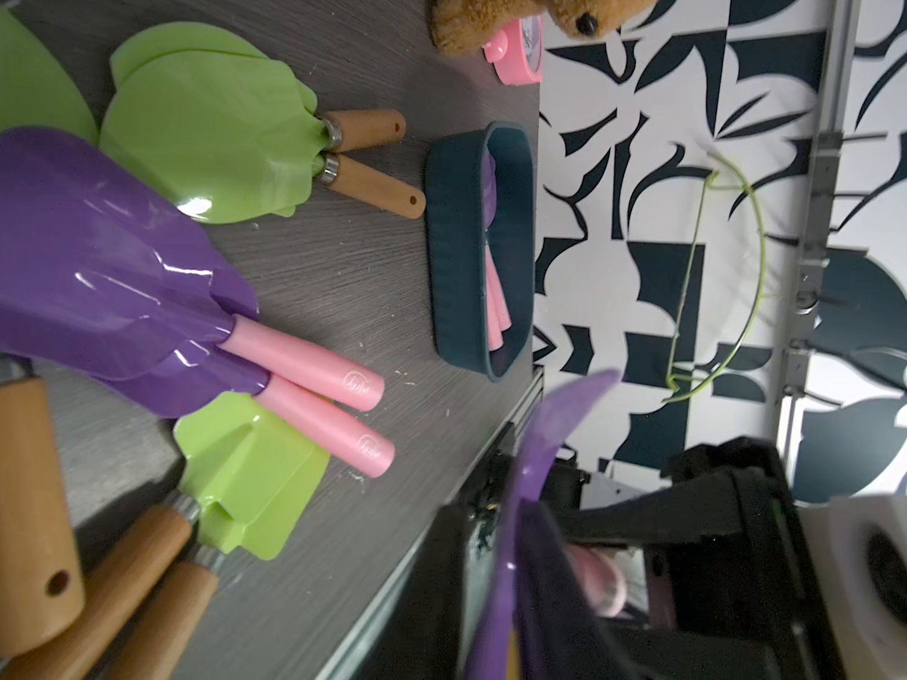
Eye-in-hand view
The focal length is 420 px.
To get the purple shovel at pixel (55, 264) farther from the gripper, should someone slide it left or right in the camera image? left
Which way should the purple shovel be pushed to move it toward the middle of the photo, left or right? right
